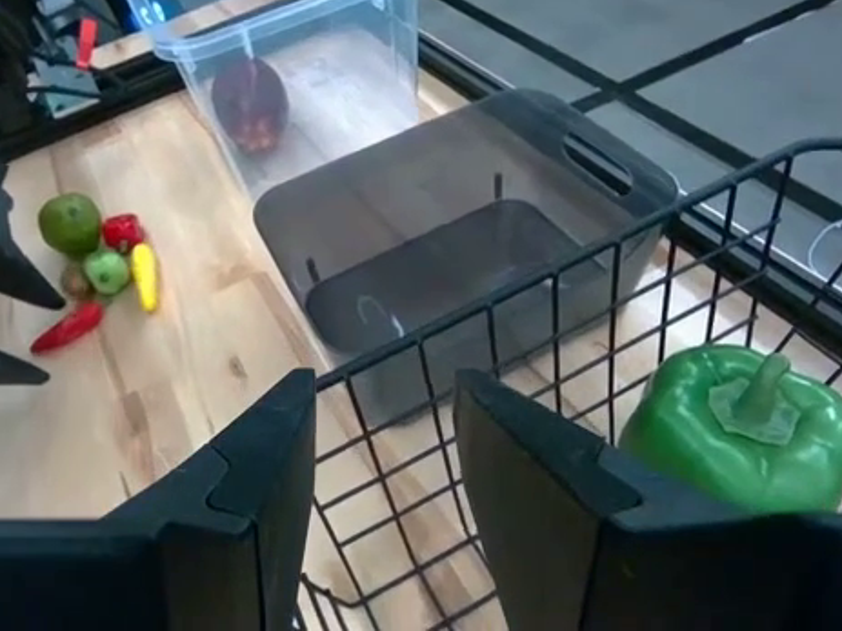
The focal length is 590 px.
Question: Before grasping, in my camera's picture, do I need to go up or down to point straight at the green pepper?
Answer: Down.

Question: Tell me whether the jaws would still fall short of the dark bin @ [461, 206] once pushed 70cm along their axis. (yes/no)
Answer: No.

Question: Is the dark bin on the gripper's line, within 4cm? (yes/no)
Answer: No.

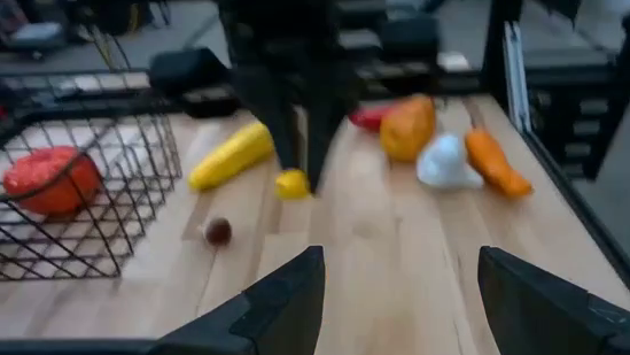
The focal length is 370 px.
Question: Tell me whether the jaws would still fall short of the red tomato @ [36, 169] once pushed 55cm along their axis. (yes/no)
Answer: No.

